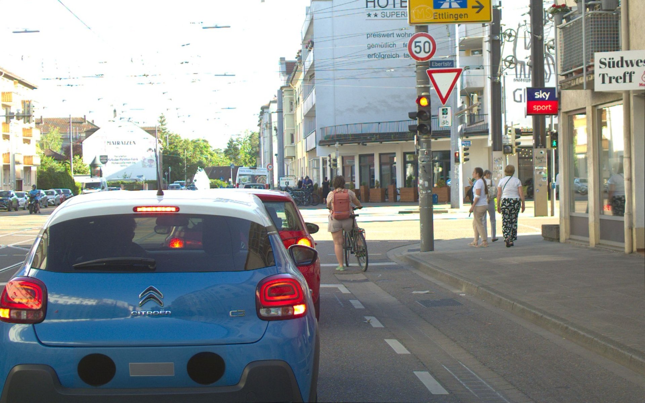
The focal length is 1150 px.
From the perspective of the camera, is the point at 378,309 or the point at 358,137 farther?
the point at 358,137

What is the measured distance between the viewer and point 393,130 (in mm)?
74164

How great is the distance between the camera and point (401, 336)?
11.7 m

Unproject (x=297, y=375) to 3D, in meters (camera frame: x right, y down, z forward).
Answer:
(-0.11, 0.87, 5.67)

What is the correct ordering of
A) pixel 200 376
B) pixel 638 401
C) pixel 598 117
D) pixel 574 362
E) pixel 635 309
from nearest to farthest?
1. pixel 200 376
2. pixel 638 401
3. pixel 574 362
4. pixel 635 309
5. pixel 598 117

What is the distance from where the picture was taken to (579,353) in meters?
10.3

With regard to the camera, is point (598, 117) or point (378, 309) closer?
point (378, 309)

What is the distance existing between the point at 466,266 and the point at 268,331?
43.5ft

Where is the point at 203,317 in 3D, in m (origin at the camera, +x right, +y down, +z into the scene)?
(-0.57, 0.58, 5.61)

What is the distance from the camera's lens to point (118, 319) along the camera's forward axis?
5.59 m

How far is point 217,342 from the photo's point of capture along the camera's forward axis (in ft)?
18.3

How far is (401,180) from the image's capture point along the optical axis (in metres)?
71.6

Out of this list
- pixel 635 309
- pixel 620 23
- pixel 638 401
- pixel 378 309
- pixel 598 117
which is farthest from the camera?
pixel 598 117

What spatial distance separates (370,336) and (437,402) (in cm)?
369

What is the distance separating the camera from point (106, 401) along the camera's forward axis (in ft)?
18.0

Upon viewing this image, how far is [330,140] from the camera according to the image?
73965 mm

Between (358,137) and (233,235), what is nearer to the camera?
(233,235)

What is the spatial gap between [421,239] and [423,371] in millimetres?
19169

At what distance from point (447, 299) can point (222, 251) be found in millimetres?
9658

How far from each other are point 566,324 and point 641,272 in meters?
5.27

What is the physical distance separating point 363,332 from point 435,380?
113 inches

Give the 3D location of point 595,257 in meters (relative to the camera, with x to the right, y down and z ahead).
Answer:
(4.55, 0.99, 19.03)

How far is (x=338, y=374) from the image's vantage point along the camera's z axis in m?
9.29
